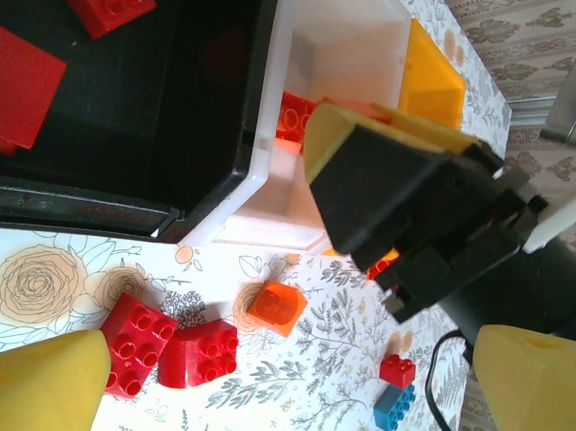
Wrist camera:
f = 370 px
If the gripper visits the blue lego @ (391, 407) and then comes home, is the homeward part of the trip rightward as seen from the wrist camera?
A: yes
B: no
B
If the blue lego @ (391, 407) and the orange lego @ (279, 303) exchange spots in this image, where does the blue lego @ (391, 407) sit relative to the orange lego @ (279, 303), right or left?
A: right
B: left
B
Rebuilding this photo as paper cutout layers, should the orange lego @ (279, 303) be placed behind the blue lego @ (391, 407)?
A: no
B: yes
A
